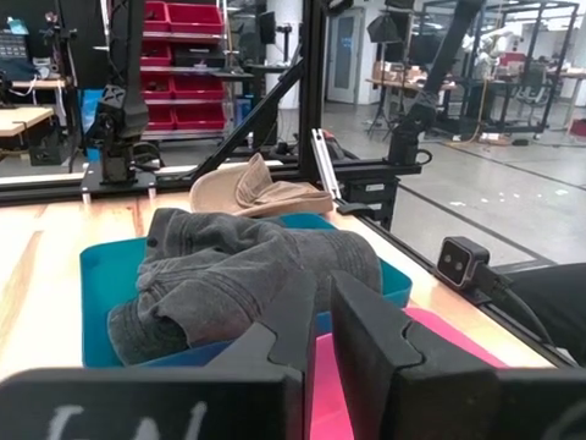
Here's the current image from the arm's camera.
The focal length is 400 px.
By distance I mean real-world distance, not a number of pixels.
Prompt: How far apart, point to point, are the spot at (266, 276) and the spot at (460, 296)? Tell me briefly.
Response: 10.7 inches or so.

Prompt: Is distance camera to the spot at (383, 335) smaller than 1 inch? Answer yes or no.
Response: no

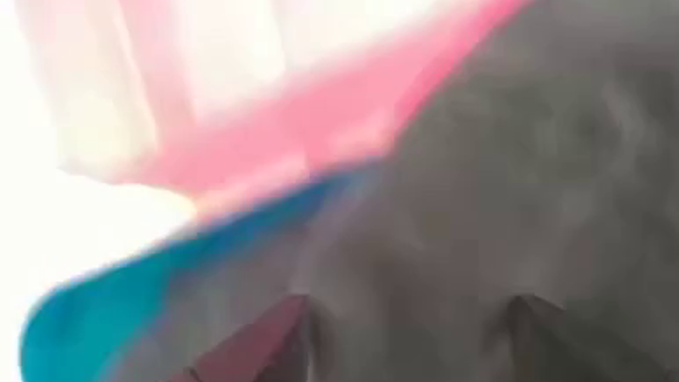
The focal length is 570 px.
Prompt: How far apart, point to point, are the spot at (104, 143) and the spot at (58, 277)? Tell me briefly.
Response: 2.5 inches or so.

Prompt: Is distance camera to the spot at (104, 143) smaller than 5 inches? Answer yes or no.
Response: no

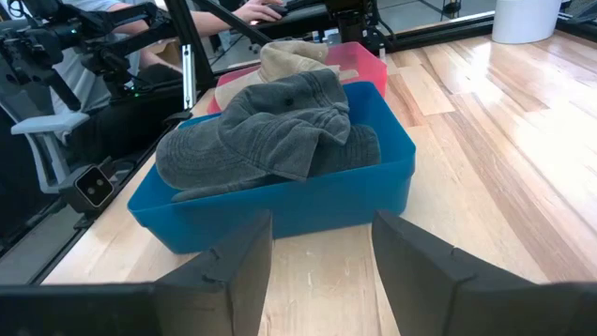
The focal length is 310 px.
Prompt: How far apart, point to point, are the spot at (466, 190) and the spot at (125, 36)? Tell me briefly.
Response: 34.8 inches or so.

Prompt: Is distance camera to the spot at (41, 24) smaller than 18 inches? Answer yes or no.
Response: no

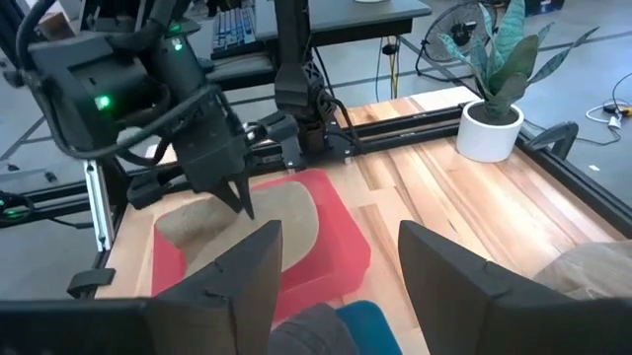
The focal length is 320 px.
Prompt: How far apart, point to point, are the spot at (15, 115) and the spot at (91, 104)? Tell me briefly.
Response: 153.4 inches or so.

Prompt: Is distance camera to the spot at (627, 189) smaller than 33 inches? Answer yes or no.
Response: no

